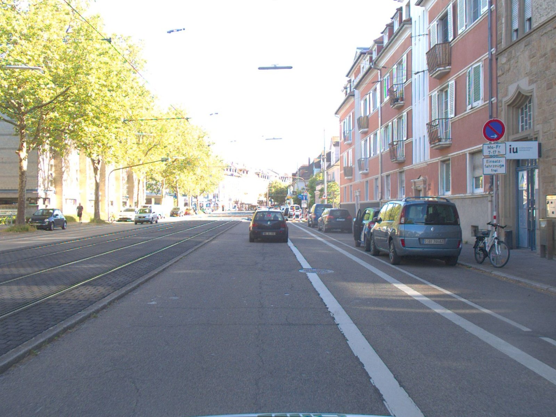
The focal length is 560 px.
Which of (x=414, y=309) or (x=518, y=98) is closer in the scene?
(x=414, y=309)

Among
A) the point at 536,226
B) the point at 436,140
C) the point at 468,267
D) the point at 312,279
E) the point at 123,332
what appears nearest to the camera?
the point at 123,332

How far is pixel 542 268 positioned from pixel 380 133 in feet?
83.6

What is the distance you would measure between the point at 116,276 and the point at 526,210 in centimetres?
1339

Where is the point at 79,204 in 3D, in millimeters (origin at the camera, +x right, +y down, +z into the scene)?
(-21985, -447, 61888)

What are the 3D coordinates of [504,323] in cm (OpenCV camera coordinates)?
(308, 149, 768)

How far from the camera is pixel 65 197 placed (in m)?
55.5

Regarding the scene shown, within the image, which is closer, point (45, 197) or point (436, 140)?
point (436, 140)

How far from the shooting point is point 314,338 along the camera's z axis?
6.62m

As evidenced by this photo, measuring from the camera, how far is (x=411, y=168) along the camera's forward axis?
31.0 meters

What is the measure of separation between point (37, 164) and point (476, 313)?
49469 millimetres

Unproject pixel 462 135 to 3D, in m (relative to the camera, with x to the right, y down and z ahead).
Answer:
(7.58, -2.85, 23.11)

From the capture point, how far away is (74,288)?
372 inches

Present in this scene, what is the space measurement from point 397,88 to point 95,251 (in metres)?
22.5

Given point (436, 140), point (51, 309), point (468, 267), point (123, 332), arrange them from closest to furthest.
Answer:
point (123, 332) < point (51, 309) < point (468, 267) < point (436, 140)

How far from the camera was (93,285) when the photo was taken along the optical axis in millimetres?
9961

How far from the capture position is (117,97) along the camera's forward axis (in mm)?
38138

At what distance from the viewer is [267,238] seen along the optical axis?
2360 centimetres

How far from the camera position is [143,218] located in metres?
51.4

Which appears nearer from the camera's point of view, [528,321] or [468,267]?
[528,321]

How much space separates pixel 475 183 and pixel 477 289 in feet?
38.6

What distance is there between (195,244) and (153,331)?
14.4 meters

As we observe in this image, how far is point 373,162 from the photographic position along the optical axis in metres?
41.8
